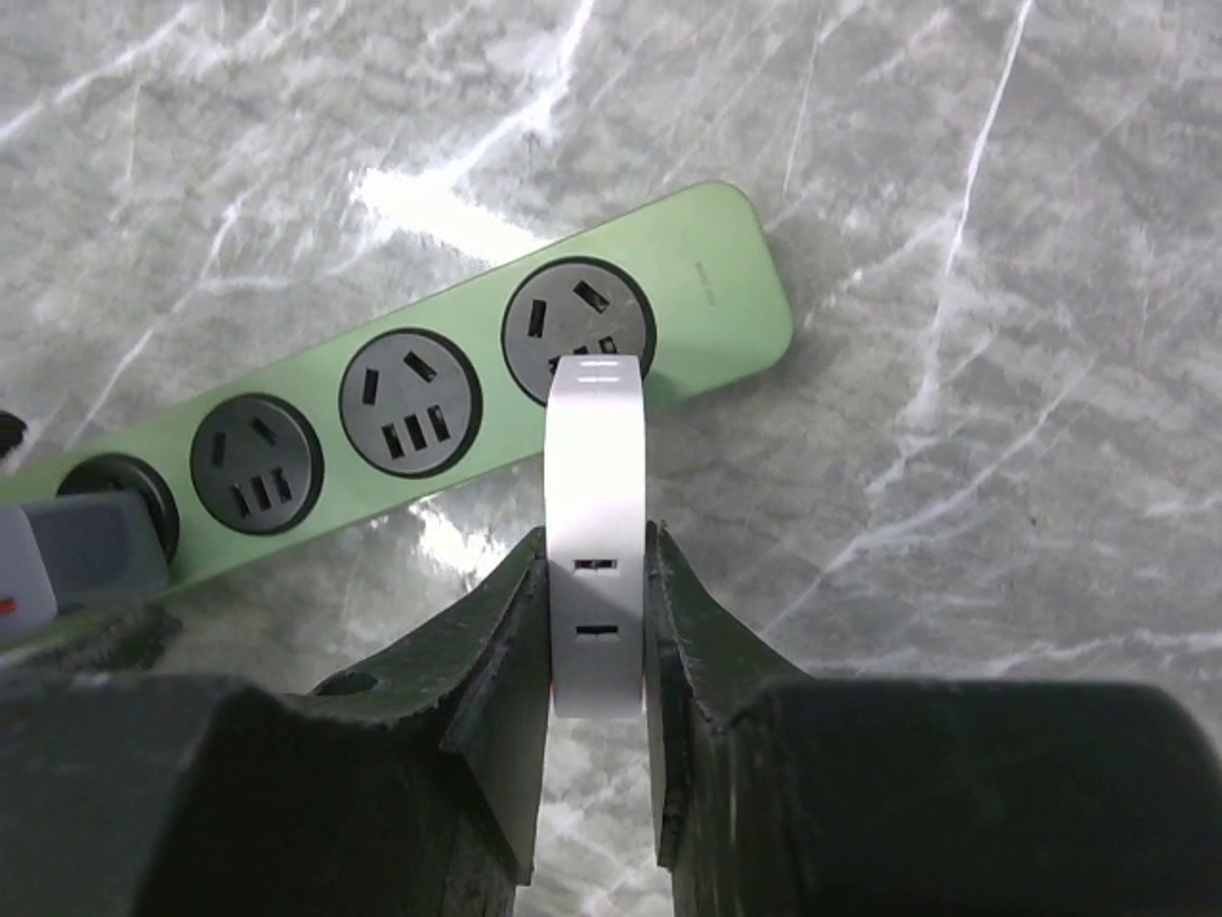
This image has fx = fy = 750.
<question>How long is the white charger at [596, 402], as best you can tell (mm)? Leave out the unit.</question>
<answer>66</answer>
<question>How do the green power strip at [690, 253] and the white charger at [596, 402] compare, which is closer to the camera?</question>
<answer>white charger</answer>
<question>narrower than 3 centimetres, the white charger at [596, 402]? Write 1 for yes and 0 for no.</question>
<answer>1</answer>
